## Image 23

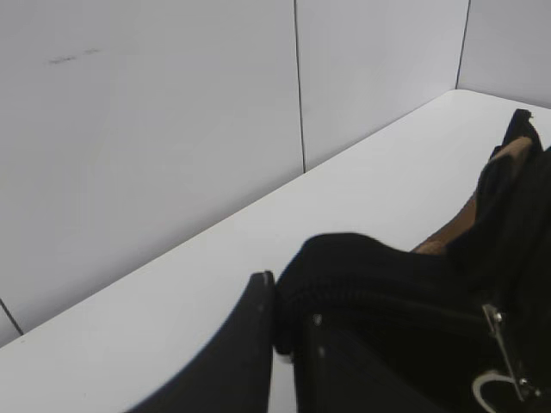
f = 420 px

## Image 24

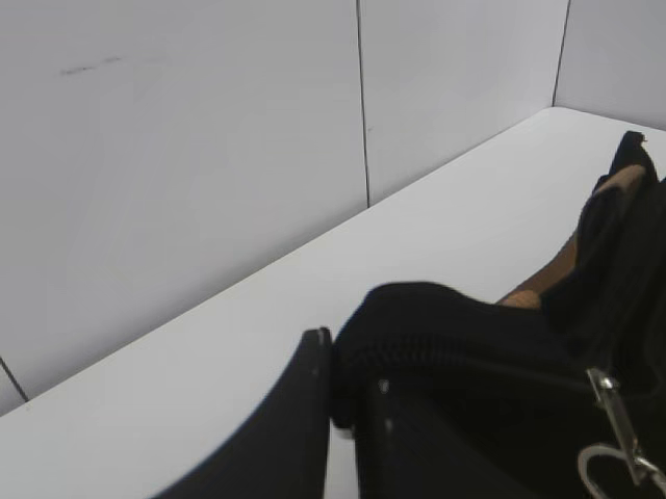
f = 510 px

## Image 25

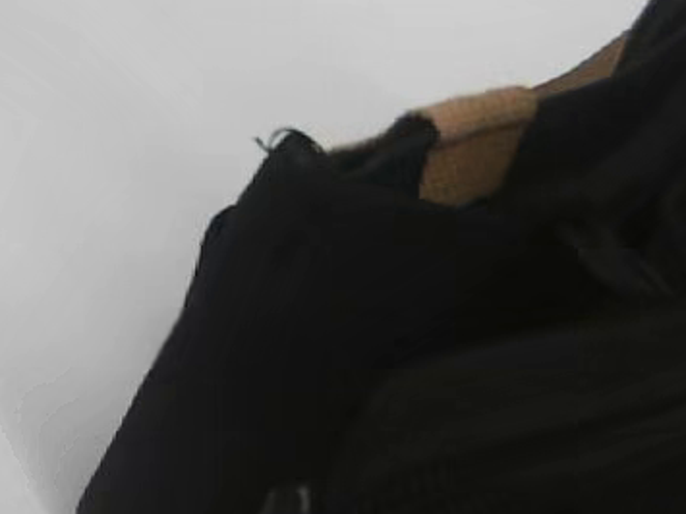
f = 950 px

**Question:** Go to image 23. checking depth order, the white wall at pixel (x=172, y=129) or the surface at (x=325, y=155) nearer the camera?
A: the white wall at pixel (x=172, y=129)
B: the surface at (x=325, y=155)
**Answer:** A

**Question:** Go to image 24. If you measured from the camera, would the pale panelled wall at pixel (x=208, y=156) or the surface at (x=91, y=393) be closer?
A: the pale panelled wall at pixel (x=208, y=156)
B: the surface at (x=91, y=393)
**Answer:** B

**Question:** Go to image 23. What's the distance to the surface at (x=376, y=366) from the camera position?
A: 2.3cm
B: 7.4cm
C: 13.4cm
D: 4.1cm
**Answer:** B

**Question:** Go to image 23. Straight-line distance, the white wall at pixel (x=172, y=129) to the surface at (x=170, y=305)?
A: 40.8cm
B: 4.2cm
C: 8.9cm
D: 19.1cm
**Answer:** D

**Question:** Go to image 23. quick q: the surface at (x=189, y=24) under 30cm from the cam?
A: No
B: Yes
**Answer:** A

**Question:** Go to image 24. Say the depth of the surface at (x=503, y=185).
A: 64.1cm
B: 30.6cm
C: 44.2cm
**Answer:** A

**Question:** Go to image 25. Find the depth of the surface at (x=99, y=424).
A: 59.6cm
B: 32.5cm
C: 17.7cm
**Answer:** B

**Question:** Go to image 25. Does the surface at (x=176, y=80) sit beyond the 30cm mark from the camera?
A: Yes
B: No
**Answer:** A

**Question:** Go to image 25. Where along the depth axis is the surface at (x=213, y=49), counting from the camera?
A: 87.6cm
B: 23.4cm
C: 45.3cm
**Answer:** C

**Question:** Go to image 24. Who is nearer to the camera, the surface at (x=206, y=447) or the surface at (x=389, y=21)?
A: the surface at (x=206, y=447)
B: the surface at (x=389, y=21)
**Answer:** A

